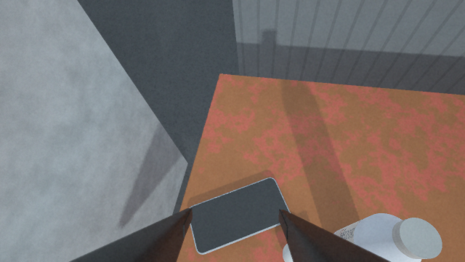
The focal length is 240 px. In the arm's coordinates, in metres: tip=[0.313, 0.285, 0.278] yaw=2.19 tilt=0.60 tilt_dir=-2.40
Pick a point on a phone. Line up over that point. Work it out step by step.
Phone: at (236, 215)
Where the gripper would land if it went straight down: (248, 244)
Gap right in the picture ≈ -0.017 m
Gap up in the picture ≈ 0.039 m
Picture right, in the arm's axes = (cos(yaw), sin(yaw)) = (cos(2.19), sin(2.19)) = (-0.580, 0.814)
Picture up, in the arm's axes = (-sin(yaw), cos(yaw)) = (-0.814, -0.580)
Move = gap right × picture right + gap up × picture up = -0.017 × (-0.580, 0.814) + 0.039 × (-0.814, -0.580) = (-0.022, -0.036) m
Target = tip + move = (0.313, 0.285) + (-0.022, -0.036) = (0.291, 0.249) m
Distance to move = √((-0.022)² + (-0.036)²) = 0.042 m
Lined up already (within 0.02 m)? 0.042 ≥ 0.02, so no
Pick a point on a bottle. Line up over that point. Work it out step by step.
Bottle: at (394, 237)
Where the gripper would land if it went straight down: (248, 244)
Gap right in the picture ≈ 0.128 m
Gap up in the picture ≈ -0.005 m, after correcting for the viewing angle (in raw pixels, the point is above the landing spot)
Picture right, in the arm's axes = (cos(yaw), sin(yaw)) = (cos(2.19), sin(2.19)) = (-0.580, 0.814)
Picture up, in the arm's axes = (-sin(yaw), cos(yaw)) = (-0.814, -0.580)
Move = gap right × picture right + gap up × picture up = 0.128 × (-0.580, 0.814) + (-0.005) × (-0.814, -0.580) = (-0.070, 0.107) m
Target = tip + move = (0.313, 0.285) + (-0.070, 0.107) = (0.243, 0.392) m
Distance to move = √((-0.070)² + 0.107²) = 0.128 m
Lined up already (within 0.02 m)? 0.128 ≥ 0.02, so no
